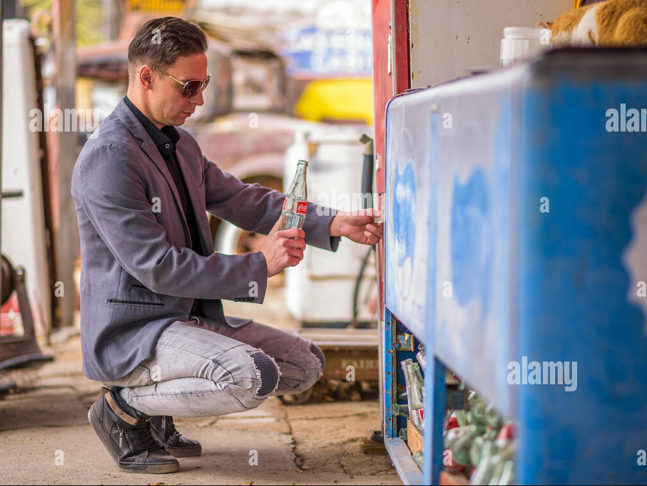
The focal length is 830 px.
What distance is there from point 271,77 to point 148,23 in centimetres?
553

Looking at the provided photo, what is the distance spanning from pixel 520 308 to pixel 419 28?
1900mm

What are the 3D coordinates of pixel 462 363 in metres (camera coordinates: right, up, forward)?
(0.35, -0.31, 2.09)

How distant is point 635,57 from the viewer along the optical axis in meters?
1.77

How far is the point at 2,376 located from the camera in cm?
508

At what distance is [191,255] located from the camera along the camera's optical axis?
304cm

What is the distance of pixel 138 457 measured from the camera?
3306 mm

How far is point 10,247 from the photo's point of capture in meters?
6.08

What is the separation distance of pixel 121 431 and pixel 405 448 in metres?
1.12

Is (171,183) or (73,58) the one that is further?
(73,58)

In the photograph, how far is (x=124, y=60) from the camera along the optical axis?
9.72 metres

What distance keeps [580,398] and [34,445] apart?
110 inches

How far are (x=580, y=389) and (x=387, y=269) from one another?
154 centimetres

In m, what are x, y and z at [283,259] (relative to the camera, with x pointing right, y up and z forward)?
(-0.15, -0.06, 3.06)

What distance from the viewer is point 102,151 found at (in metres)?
3.08

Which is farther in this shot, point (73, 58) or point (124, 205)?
point (73, 58)

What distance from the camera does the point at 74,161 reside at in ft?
22.1

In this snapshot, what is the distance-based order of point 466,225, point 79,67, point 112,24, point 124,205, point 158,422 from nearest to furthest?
point 466,225 < point 124,205 < point 158,422 < point 79,67 < point 112,24

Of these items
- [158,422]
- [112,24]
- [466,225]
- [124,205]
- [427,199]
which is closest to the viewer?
[466,225]

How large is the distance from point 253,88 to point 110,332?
583 cm

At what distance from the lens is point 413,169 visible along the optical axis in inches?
109

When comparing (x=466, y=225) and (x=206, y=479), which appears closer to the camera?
(x=466, y=225)

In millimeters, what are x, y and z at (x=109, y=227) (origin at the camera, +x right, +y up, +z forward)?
(-775, 57, 3014)
